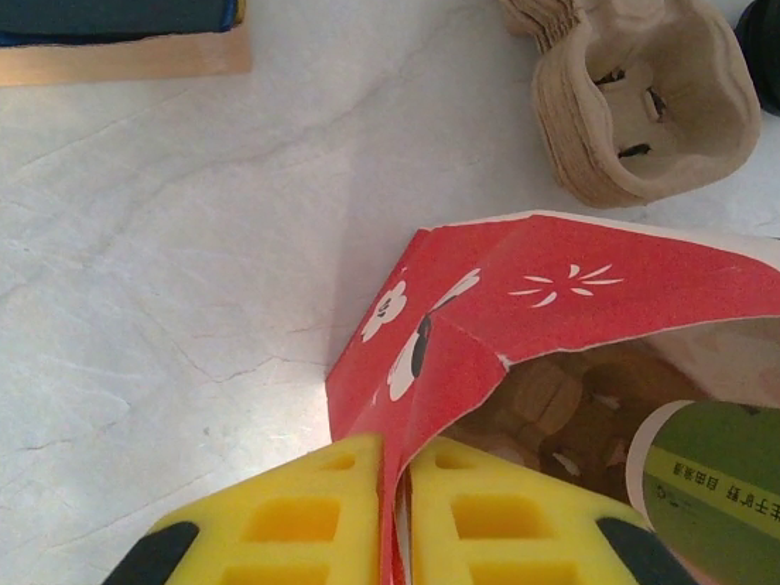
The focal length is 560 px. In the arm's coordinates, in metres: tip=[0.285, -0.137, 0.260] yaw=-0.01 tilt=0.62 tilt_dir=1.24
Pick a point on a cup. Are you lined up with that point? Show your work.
Cup: at (741, 486)
Going straight down, the gripper lands at: (302, 362)
Offset right in the picture ≈ 0.131 m
Offset up in the picture ≈ -0.032 m
Picture right, in the arm's axes = (cos(yaw), sin(yaw)) = (cos(-0.01), sin(-0.01)) = (1.000, -0.010)
Picture up, in the arm's axes = (-sin(yaw), cos(yaw)) = (0.010, 1.000)
Move = offset right · picture right + offset up · picture up = 0.131 · (1.000, -0.010) + (-0.032) · (0.010, 1.000) = (0.131, -0.033) m
Target = tip + move = (0.285, -0.137) + (0.131, -0.033) = (0.416, -0.170) m
Length of the move = √(0.131² + (-0.033)²) = 0.135 m
Lined up (within 0.02 m)? 0.135 ≥ 0.02, so no
